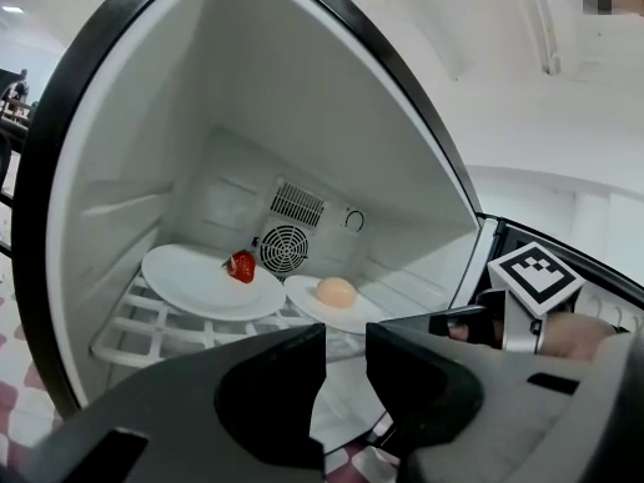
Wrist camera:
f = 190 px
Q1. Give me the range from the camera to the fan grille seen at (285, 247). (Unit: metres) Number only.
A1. 0.282

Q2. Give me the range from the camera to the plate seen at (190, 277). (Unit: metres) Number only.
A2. 0.148

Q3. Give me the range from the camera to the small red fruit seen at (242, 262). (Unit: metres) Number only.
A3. 0.196

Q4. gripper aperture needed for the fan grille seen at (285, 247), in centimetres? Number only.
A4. 7.6

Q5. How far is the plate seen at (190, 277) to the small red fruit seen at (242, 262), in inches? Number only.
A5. 2.3

